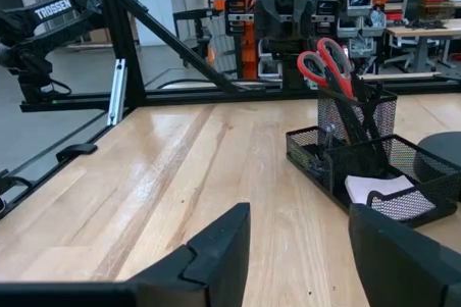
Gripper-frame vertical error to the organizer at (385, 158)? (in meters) It's 0.088 meters down in the gripper's frame.
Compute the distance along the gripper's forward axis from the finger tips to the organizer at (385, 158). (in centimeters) I'd say 28.8 centimeters.
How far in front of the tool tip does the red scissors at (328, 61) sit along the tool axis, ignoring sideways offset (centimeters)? 36.2 centimeters from the fingertips.
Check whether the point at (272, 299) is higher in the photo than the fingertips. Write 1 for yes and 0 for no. 0.
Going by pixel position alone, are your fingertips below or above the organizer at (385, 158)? The fingertips appear below the organizer at (385, 158) in the picture.
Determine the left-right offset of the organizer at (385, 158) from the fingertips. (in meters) My estimate is 0.135 meters right.
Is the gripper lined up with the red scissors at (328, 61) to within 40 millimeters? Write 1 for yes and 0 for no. 0
